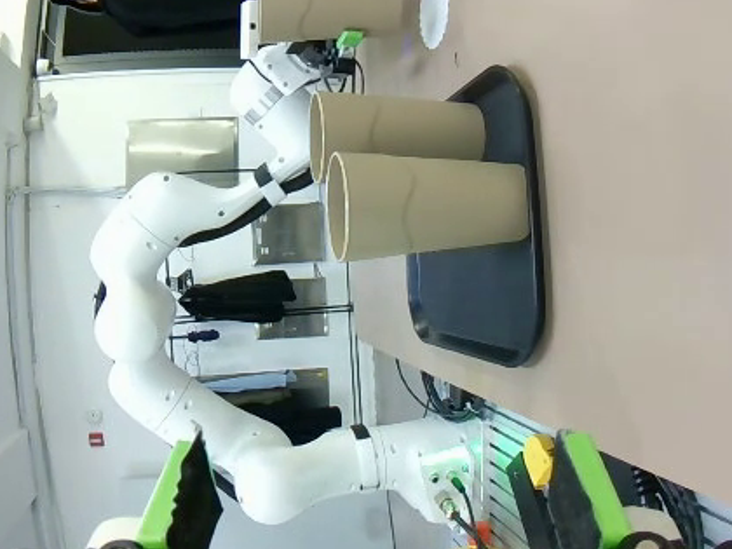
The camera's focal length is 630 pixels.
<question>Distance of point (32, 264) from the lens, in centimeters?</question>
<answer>390 centimeters</answer>
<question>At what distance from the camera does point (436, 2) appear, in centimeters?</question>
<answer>67 centimeters</answer>
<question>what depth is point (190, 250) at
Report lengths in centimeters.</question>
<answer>413 centimeters</answer>
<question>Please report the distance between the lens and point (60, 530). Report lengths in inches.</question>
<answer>153 inches</answer>
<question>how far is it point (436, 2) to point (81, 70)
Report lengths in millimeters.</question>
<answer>4131 millimeters</answer>
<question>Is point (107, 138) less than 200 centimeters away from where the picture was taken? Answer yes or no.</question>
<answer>no</answer>
